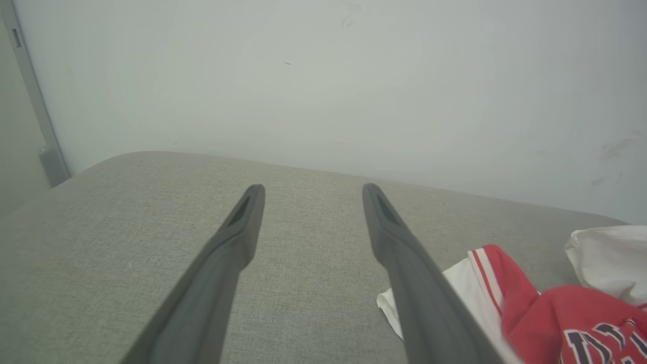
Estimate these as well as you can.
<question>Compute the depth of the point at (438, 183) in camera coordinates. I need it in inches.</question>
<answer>It's about 25in away.</answer>
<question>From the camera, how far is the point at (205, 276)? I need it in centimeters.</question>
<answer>Maybe 6cm.</answer>
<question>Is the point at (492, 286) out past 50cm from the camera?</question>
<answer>No.</answer>
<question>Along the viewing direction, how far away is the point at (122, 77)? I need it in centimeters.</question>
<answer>I'd estimate 55cm.</answer>
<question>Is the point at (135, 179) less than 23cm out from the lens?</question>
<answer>No.</answer>
